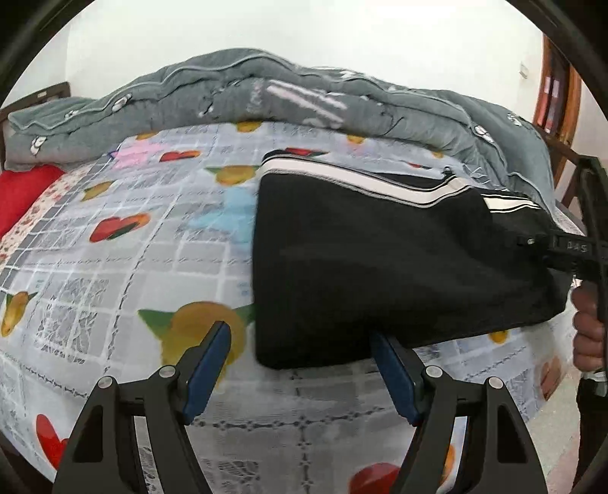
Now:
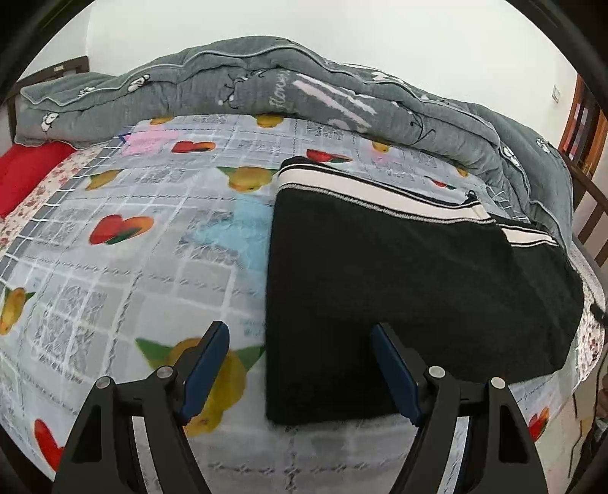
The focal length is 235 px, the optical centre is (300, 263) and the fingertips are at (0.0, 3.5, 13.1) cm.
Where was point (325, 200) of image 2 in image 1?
[304, 181]
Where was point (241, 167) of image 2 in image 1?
[227, 166]
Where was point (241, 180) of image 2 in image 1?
[228, 176]
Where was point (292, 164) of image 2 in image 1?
[271, 156]
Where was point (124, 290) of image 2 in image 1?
[126, 273]
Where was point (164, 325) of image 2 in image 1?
[166, 295]
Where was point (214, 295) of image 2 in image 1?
[211, 266]
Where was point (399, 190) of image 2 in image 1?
[376, 175]
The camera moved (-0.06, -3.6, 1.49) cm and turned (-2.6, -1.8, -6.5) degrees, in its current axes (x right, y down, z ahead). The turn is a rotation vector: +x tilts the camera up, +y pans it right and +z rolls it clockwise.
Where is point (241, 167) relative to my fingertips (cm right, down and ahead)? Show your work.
Match in image 1: (227, 166)
Lens distortion: too large to triangulate
Estimated depth ~ 29.7 cm
Right of the camera ~ -8.1 cm
Down from the camera ~ -13.3 cm
Offset = (right, down, depth) - fingertips = (-8.1, -13.3, 29.7) - (0.0, 3.5, 13.1) = (-8.1, -16.8, 16.6) cm
Would closing now pinch that exact spot? no
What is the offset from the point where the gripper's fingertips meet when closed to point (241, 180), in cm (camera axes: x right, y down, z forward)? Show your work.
Match in image 1: (228, 176)
Lens distortion: too large to triangulate
Estimated depth ~ 27.0 cm
Right of the camera ~ -7.2 cm
Down from the camera ~ -10.2 cm
Offset = (right, down, depth) - fingertips = (-7.2, -10.2, 27.0) - (0.0, 3.5, 13.1) = (-7.2, -13.7, 13.9) cm
Would closing now pinch that exact spot? no
